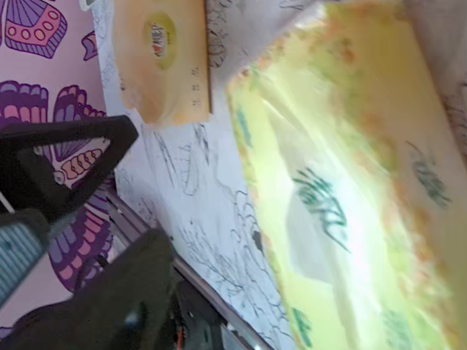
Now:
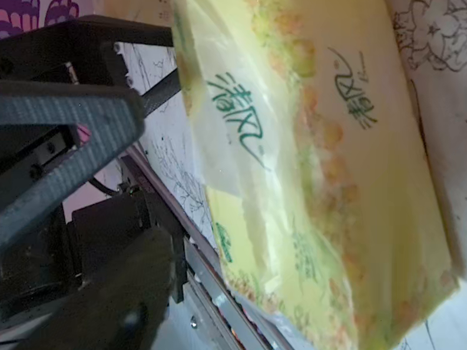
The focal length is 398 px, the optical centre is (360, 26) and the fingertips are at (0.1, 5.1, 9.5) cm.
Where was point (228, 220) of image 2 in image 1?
[310, 306]
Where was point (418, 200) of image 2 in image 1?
out of view
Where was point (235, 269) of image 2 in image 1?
out of view
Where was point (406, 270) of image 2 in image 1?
out of view
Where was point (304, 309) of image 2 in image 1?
out of view
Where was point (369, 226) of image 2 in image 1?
[460, 297]
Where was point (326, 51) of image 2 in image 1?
[404, 144]
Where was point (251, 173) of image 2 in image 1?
[337, 259]
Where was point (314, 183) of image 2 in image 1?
[407, 264]
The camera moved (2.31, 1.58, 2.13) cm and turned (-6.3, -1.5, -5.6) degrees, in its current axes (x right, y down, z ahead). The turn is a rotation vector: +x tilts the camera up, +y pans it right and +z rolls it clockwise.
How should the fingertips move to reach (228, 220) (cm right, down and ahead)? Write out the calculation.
Same point in image 1: (310, 306)
Lens distortion: small
Without the rotation = (310, 306) rotated by (6.3, 1.5, 5.6) degrees = (300, 239)
Disparity in x = 300 - 228 = 72 px
Pixels from centre = 300 - 360 = -60 px
Depth = (focal length · move right - pixels from centre · move ahead) / disparity = (398 · 2.31 - (-60) · 2.13) / 72 = (919.38 - (-127.8)) / 72 = 1047.18 / 72 = 14.5 cm
Right of the camera ≈ -4.8 cm
Down from the camera ≈ 6.7 cm
Offset = (right, down, depth) - fingertips = (-4.8, 6.7, 14.5) - (0.1, 5.1, 9.5) = (-4.9, 1.6, 5.0) cm
Is that point where the fingertips would close? no
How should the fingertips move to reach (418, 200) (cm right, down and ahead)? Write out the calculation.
Same point in image 1: out of view, so can't triangulate
Depth ≈ 11.7 cm
Right of the camera ≈ 1.7 cm
Down from the camera ≈ 4.8 cm
Offset = (right, down, depth) - fingertips = (1.7, 4.8, 11.7) - (0.1, 5.1, 9.5) = (1.6, -0.3, 2.2) cm
Is that point where the fingertips would close? no
